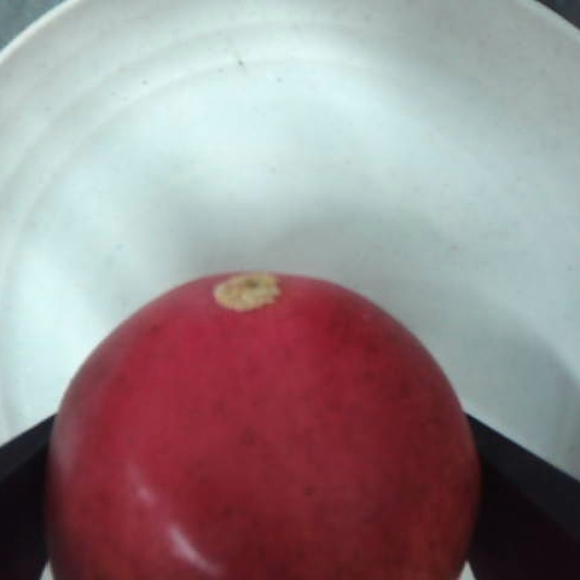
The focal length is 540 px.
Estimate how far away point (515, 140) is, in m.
0.123
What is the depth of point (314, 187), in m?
0.141
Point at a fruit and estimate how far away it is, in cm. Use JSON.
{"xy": [259, 429], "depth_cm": 7.5}
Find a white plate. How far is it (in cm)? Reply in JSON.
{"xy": [424, 154], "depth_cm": 13.5}
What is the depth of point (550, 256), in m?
0.131
